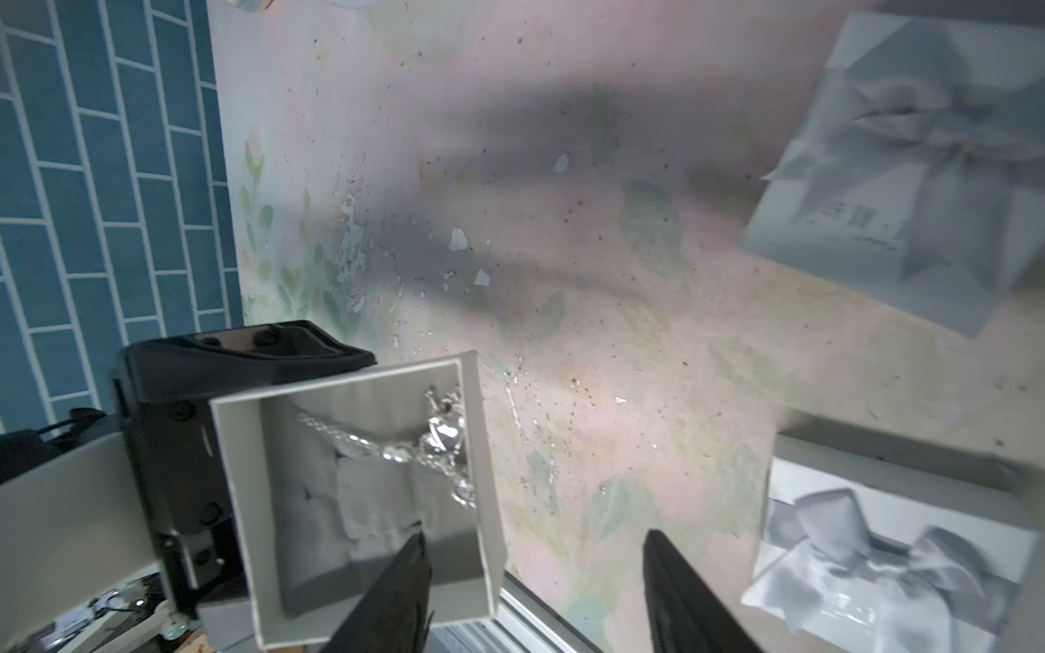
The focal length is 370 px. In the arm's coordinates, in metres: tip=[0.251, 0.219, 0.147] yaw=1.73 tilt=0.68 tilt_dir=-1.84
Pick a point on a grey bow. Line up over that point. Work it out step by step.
Grey bow: pixel (920, 123)
Going straight down, the gripper lands at: (676, 395)
Error right in the image ~ 0.072 m
Error up in the image ~ 0.107 m
Image right, in the arm's axes = (cos(yaw), sin(yaw)) = (cos(1.73), sin(1.73)) = (-0.159, 0.987)
Image up, in the arm's axes = (-sin(yaw), cos(yaw)) = (-0.987, -0.159)
Move = error right * image right + error up * image up = 0.072 * (-0.159, 0.987) + 0.107 * (-0.987, -0.159) = (-0.117, 0.054) m
Target = tip + move = (0.251, 0.219) + (-0.117, 0.054) = (0.134, 0.273) m
Distance to move = sqrt((-0.117)**2 + 0.054**2) = 0.129 m
Lined up before the move (within 0.02 m)? 0.129 >= 0.02, so no
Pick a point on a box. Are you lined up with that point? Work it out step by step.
Box: pixel (306, 590)
Going straight down, the gripper lands at: (676, 395)
Error right in the image ~ -0.066 m
Error up in the image ~ -0.029 m
Image right, in the arm's axes = (cos(yaw), sin(yaw)) = (cos(1.73), sin(1.73)) = (-0.159, 0.987)
Image up, in the arm's axes = (-sin(yaw), cos(yaw)) = (-0.987, -0.159)
Move = error right * image right + error up * image up = -0.066 * (-0.159, 0.987) + (-0.029) * (-0.987, -0.159) = (0.039, -0.061) m
Target = tip + move = (0.251, 0.219) + (0.039, -0.061) = (0.290, 0.158) m
Distance to move = sqrt(0.039**2 + (-0.061)**2) = 0.072 m
Lined up (within 0.02 m)? 0.072 >= 0.02, so no
